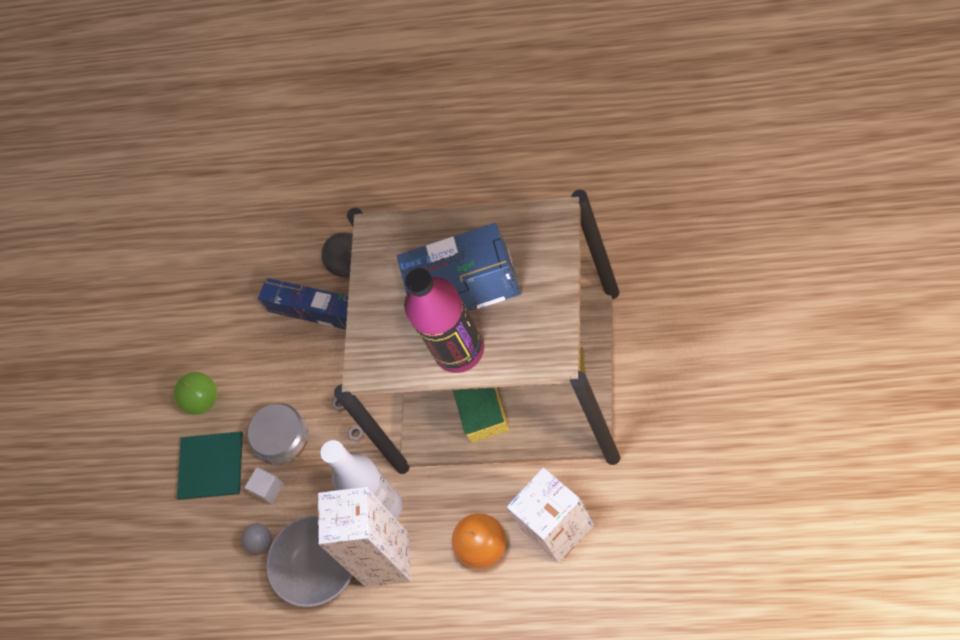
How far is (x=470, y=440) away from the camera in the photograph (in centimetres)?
221.9

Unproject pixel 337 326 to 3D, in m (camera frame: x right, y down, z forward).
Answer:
(-0.210, 0.010, 2.359)

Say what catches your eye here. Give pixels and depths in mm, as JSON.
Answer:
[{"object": "tile", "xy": [210, 465], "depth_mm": 2312}, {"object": "bowl", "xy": [304, 565], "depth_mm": 2220}]

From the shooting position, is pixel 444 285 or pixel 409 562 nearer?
pixel 444 285

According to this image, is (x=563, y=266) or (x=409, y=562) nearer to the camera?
(x=563, y=266)

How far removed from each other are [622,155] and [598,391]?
0.38m

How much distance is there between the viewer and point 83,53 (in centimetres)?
268.8

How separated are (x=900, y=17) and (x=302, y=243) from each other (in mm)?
955

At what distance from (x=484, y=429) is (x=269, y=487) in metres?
0.32

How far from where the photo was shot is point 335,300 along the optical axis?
2330 millimetres

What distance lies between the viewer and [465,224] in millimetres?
2053

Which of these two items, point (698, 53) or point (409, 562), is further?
point (698, 53)

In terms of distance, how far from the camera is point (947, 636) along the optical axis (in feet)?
6.55

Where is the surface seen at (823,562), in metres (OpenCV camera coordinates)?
(0.444, 0.313, 2.068)

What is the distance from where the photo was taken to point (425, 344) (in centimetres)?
191.6

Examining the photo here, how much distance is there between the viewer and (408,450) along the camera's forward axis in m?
2.25

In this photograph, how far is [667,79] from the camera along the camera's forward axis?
2416 millimetres

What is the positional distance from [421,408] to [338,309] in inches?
7.64
